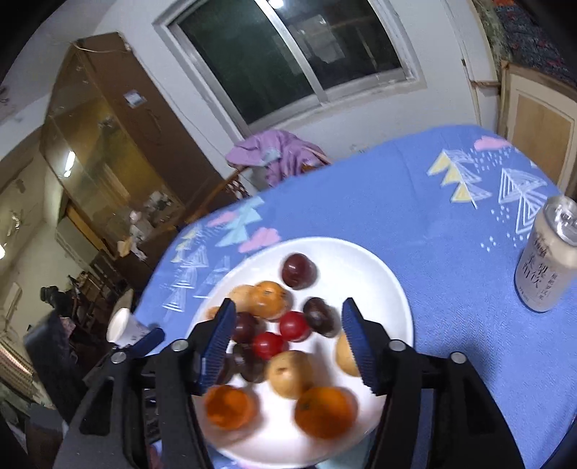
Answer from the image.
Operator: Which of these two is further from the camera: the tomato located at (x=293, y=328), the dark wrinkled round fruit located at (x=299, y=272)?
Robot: dark wrinkled round fruit
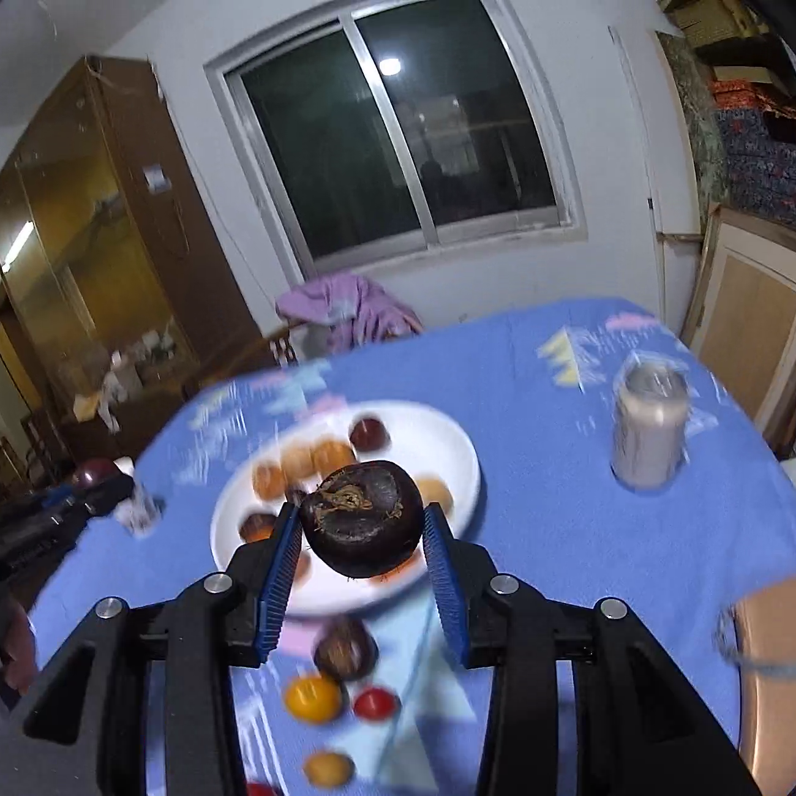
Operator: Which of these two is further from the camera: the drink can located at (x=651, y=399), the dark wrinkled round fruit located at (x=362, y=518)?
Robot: drink can
